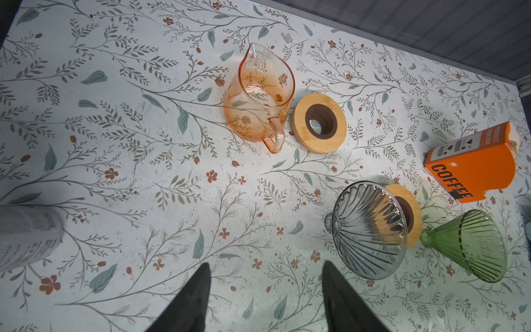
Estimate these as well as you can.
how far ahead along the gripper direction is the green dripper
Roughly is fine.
16 centimeters
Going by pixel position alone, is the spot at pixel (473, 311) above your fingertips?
no
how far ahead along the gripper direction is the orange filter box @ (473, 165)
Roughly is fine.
23 centimeters
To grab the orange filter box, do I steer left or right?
right
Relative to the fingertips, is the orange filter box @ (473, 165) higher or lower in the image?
higher
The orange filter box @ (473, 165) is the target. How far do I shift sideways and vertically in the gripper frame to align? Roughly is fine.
37 centimeters right, 6 centimeters down
